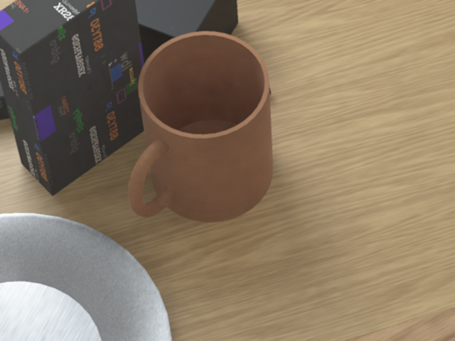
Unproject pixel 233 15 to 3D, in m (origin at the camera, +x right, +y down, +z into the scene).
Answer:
(0.004, -0.115, 1.362)

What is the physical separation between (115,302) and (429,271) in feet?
0.704

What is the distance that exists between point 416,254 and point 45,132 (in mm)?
266

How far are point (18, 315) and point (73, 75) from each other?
0.168m

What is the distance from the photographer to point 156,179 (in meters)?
1.279

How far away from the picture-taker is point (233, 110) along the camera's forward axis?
1.312 m

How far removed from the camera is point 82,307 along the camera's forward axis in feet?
4.100

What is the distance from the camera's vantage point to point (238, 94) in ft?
4.237

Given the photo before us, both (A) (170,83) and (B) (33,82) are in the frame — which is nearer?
(B) (33,82)

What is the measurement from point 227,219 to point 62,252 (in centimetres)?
11.7

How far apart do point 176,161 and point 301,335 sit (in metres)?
0.143

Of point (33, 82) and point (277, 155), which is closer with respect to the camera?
point (33, 82)

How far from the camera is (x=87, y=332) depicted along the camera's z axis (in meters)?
1.239

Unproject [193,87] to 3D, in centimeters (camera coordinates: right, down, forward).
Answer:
(-2.4, -5.8, 129.2)

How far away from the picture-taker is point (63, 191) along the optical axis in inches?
51.40

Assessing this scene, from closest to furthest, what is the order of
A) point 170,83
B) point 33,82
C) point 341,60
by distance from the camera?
1. point 33,82
2. point 170,83
3. point 341,60

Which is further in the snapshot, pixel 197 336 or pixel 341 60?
pixel 341 60

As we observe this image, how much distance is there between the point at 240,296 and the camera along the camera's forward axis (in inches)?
49.34

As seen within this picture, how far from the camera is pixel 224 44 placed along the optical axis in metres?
1.248

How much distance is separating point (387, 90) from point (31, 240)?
0.923 feet

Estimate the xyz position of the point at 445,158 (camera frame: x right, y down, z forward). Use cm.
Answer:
(15.4, -0.9, 130.6)

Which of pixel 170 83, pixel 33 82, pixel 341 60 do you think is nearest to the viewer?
pixel 33 82

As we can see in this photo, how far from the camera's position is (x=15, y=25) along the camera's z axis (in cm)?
117.4
